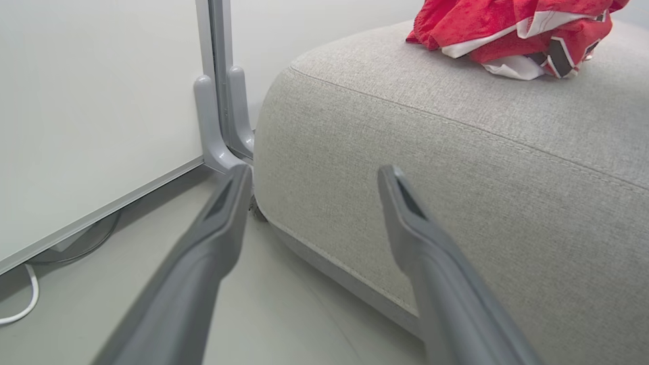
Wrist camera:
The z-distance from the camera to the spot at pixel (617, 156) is 238 millimeters.
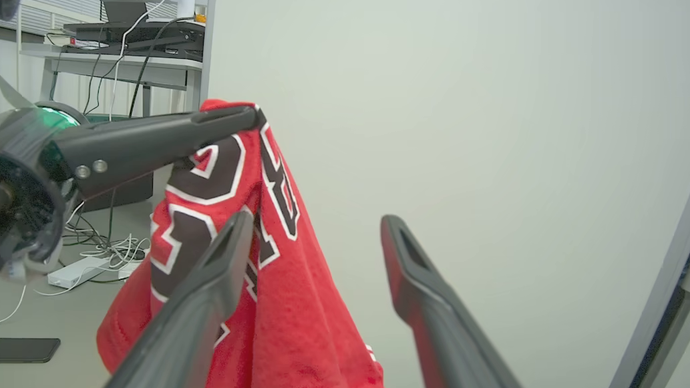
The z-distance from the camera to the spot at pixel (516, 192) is 594 millimeters.
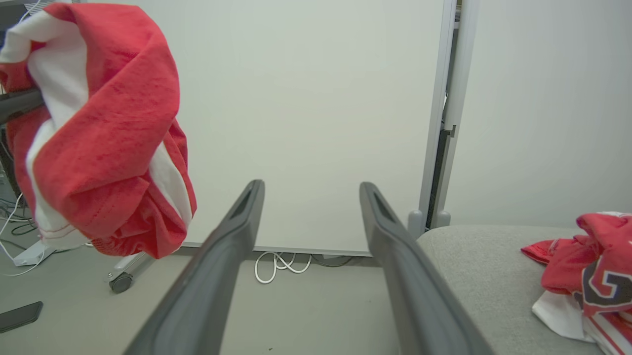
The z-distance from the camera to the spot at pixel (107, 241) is 151 millimeters.
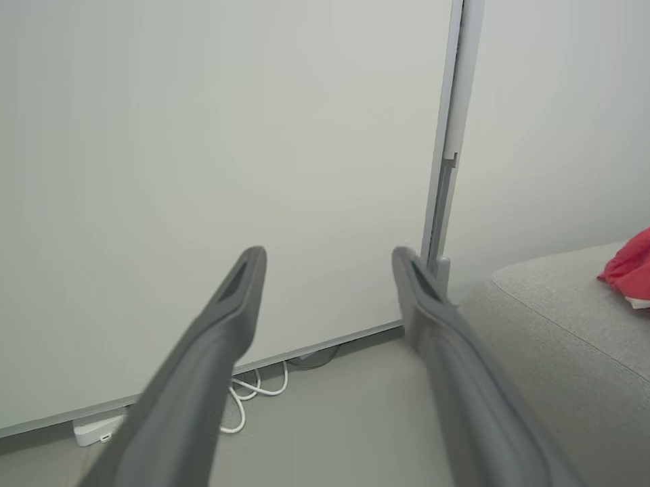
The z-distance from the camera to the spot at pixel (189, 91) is 493 millimeters.
